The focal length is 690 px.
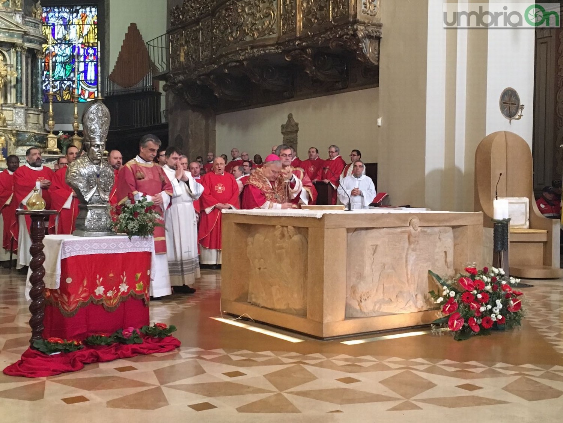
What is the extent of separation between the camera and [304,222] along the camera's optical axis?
569cm

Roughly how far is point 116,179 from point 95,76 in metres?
14.9

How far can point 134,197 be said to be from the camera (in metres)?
7.11

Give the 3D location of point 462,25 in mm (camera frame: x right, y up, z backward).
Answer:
(2914, 2989, -11156)

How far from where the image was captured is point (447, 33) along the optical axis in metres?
11.2

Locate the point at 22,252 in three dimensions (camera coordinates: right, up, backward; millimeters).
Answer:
(-3721, -583, -9969)

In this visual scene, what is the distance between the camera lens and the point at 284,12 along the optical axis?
1275 centimetres

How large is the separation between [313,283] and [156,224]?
1.35m

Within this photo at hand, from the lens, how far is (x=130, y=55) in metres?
21.0

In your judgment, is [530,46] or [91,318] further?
[530,46]

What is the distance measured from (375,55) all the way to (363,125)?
171 cm

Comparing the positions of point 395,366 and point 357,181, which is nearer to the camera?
point 395,366

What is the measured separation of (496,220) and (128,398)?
4535mm

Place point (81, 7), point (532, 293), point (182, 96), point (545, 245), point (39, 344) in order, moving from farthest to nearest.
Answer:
1. point (81, 7)
2. point (182, 96)
3. point (545, 245)
4. point (532, 293)
5. point (39, 344)

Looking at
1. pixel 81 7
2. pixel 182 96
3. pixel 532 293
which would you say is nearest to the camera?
pixel 532 293

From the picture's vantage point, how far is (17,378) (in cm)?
440

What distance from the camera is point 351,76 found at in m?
13.4

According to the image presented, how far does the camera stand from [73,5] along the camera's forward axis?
21.7 meters

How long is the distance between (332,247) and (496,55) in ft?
22.4

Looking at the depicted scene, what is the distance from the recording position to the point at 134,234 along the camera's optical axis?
17.5 ft

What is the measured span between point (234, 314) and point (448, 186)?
5.80m

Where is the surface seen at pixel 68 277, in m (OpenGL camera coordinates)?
(-1.53, -0.47, -4.98)

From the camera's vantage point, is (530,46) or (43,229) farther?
(530,46)
